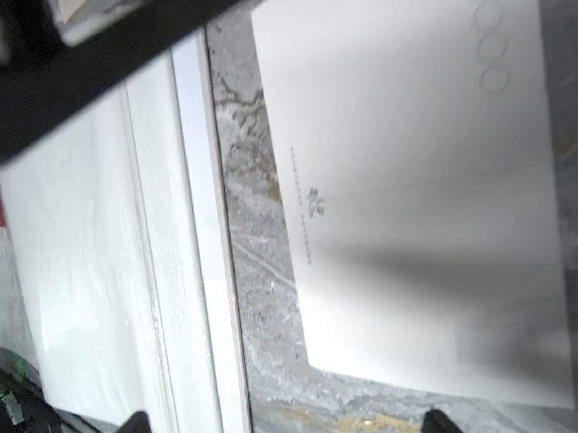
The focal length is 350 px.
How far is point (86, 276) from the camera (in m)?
0.230
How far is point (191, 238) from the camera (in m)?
0.183
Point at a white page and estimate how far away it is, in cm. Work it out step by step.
Pixel: (399, 41)
Edge pixels: (281, 187), (552, 162)
Span in the image = sqrt((552 - 281)^2 + (187 - 162)^2) = 272 px
Physical span ≈ 9.3 cm
Depth = focal length * physical span / span in the image = 350 * 9.3 / 272 = 12.0 cm
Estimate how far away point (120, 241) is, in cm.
20.1
